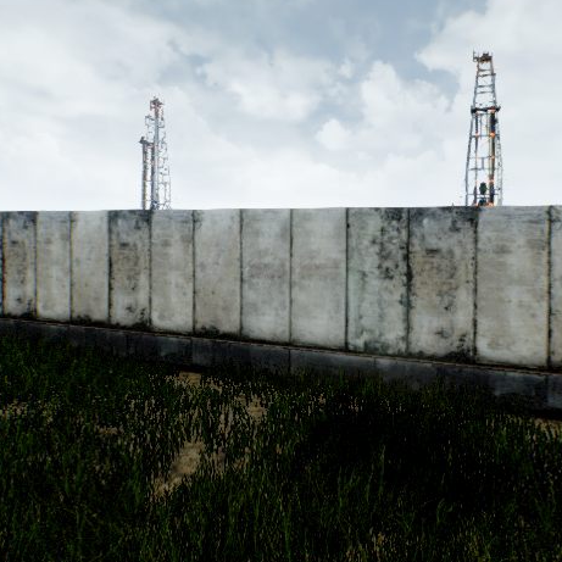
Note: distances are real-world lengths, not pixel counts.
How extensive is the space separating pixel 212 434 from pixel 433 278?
469 cm

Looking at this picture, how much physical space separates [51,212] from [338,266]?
312 inches

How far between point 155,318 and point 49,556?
6.30m

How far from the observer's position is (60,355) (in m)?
9.72

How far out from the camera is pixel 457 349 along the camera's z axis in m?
7.28

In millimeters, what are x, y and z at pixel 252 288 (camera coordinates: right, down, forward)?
(-587, 126, 8805)

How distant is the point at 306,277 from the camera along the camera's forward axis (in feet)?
27.2

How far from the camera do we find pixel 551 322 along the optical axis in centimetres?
660

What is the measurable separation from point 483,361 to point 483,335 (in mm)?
478

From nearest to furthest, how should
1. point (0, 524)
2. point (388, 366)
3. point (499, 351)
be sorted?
point (0, 524) → point (499, 351) → point (388, 366)

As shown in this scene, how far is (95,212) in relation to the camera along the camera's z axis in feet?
33.7

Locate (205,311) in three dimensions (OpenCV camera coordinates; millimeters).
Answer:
(-1699, 656, 9340)

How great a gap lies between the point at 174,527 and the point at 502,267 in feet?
20.5

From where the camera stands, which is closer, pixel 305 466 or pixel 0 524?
pixel 0 524

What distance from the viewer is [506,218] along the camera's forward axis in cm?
666

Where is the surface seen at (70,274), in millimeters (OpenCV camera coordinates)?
(-5433, -225, 10808)

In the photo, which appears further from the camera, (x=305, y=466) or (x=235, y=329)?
(x=235, y=329)

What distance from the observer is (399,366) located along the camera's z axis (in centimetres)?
771

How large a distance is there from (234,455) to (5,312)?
30.6 ft

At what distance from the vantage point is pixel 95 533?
4270mm

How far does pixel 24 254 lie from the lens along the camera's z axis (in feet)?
37.3

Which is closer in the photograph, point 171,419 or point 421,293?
point 171,419

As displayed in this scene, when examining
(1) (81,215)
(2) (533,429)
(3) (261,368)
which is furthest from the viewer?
(1) (81,215)
